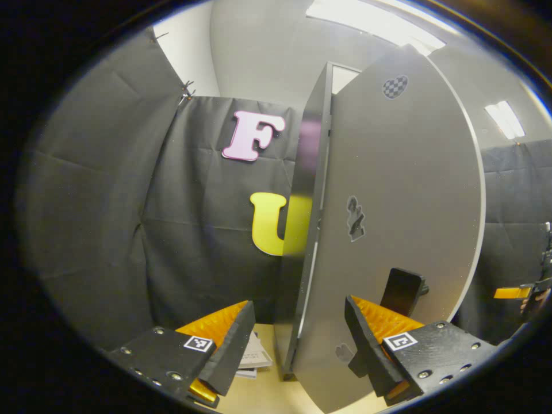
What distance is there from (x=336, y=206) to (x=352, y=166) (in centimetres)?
7.5

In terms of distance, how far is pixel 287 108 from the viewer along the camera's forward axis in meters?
0.985

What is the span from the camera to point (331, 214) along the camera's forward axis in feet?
0.936

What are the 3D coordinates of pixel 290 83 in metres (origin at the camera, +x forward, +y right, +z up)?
(1.911, 0.135, 1.870)

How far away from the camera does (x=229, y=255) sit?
84.2 cm

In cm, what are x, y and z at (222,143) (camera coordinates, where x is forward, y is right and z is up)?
(89.6, -28.8, 38.1)

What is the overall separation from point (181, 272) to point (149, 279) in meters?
0.219

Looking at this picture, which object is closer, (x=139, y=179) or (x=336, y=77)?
(x=336, y=77)

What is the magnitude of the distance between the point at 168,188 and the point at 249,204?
0.440 meters

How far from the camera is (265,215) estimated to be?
88.3 centimetres

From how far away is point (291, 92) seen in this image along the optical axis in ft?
6.923

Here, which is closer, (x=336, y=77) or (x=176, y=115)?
(x=336, y=77)

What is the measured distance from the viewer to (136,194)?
693 millimetres

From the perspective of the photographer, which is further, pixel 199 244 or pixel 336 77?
pixel 199 244

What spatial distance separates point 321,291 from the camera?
265 millimetres

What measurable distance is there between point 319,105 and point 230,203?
0.656 metres

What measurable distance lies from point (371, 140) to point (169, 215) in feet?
2.976

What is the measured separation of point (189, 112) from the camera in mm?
881

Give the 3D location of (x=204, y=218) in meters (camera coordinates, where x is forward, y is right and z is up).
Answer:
(0.844, -0.349, -0.060)

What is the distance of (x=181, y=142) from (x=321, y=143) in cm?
85.8

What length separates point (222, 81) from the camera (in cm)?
192.8
